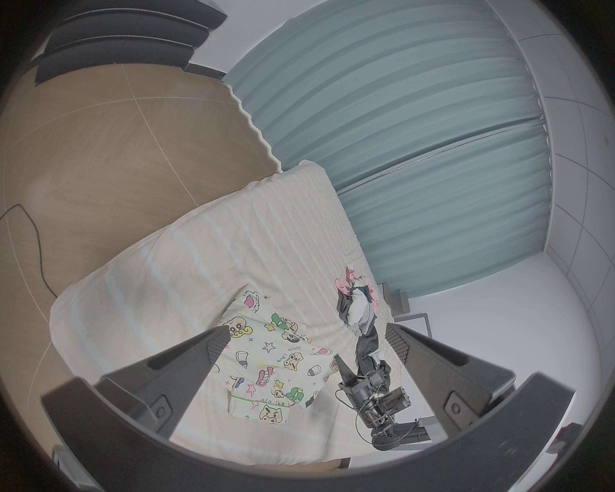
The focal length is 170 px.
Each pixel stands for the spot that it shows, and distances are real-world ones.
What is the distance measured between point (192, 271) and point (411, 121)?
165.6 centimetres

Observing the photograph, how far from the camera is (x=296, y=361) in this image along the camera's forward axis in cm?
33.3

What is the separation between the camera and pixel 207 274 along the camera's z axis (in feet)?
0.947

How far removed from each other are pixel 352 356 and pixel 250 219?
74.7cm

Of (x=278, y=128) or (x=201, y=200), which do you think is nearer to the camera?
(x=201, y=200)

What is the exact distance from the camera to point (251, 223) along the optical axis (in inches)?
17.23

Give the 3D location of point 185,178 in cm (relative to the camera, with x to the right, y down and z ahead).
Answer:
(-62.5, -34.5, 69.8)

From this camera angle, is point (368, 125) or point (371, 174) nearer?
point (368, 125)

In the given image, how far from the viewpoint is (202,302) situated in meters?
0.261

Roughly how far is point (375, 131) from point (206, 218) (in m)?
1.441

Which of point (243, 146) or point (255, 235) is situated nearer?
point (255, 235)

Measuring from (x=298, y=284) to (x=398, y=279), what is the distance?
1.867 metres

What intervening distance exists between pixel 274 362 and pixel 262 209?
0.410m

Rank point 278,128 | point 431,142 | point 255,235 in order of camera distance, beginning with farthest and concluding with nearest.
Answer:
point 278,128 > point 431,142 > point 255,235

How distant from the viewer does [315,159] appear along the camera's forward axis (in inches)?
56.74

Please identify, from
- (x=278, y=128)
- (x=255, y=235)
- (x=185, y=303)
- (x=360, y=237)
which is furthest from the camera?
(x=360, y=237)

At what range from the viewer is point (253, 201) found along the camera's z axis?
1.562ft

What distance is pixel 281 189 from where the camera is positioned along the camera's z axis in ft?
2.049

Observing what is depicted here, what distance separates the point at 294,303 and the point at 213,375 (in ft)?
0.971

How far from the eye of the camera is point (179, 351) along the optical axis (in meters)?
0.051

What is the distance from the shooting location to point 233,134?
1.101 meters

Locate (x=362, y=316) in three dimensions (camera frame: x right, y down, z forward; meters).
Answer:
(0.253, 0.328, 0.710)

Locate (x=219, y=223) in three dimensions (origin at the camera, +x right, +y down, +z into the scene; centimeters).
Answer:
(-20.0, -5.2, 35.3)
